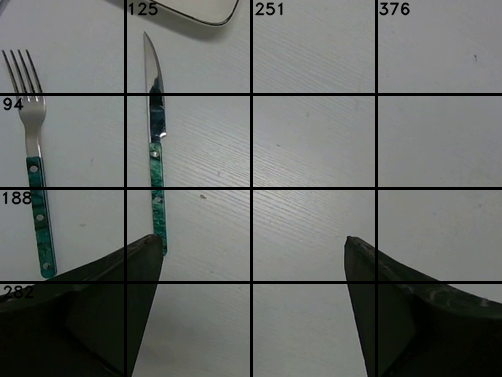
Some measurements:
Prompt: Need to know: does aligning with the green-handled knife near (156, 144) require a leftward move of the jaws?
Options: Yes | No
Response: Yes

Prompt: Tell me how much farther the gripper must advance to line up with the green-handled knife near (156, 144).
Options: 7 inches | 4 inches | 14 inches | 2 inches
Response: 7 inches

